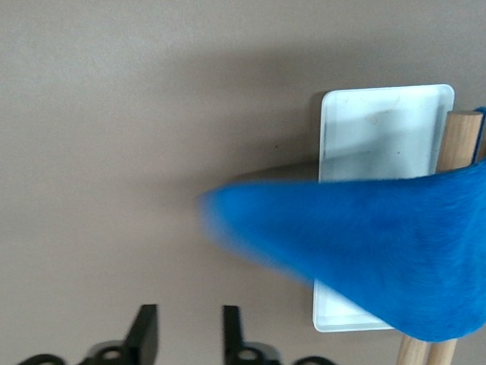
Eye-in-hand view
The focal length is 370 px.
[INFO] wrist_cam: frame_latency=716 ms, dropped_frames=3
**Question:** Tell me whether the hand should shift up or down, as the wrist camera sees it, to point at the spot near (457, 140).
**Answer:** I'd say up.

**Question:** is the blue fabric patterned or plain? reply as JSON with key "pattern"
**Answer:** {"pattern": "plain"}

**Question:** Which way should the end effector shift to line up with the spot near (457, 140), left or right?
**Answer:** For the spot near (457, 140), it's right.

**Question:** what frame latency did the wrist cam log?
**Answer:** 716 ms

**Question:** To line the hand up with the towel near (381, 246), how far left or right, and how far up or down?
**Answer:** Adjust 4.6 inches right and 1.1 inches up.

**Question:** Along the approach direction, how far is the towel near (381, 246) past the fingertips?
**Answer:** 2.7 inches or so.

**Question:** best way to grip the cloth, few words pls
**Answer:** pinch a fold and lift gently

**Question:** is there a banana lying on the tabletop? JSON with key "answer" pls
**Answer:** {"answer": "no"}

